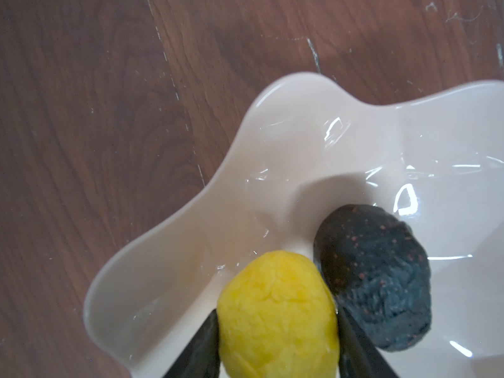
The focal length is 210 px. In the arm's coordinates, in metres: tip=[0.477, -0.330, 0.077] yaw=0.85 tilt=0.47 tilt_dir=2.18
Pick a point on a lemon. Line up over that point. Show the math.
Lemon: at (277, 281)
Going straight down, the gripper lands at: (278, 318)
Gap right in the picture ≈ -0.001 m
Gap up in the picture ≈ 0.021 m
Picture right, in the arm's axes = (cos(yaw), sin(yaw)) = (cos(0.85), sin(0.85)) = (0.660, 0.751)
Picture up, in the arm's axes = (-sin(yaw), cos(yaw)) = (-0.751, 0.660)
Move = gap right · picture right + gap up · picture up = -0.001 · (0.660, 0.751) + 0.021 · (-0.751, 0.660) = (-0.016, 0.013) m
Target = tip + move = (0.477, -0.330) + (-0.016, 0.013) = (0.461, -0.317) m
Length of the move = √((-0.016)² + 0.013²) = 0.021 m
Lined up before moving (within 0.02 m)? 0.021 ≥ 0.02, so no
